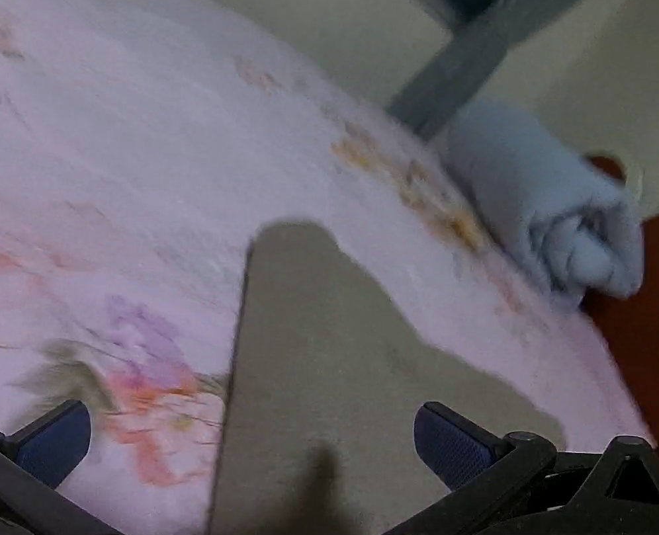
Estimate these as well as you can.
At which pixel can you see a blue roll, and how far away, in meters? 551,205, 1.025 m
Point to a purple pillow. Not in frame
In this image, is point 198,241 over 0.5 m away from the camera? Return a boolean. False
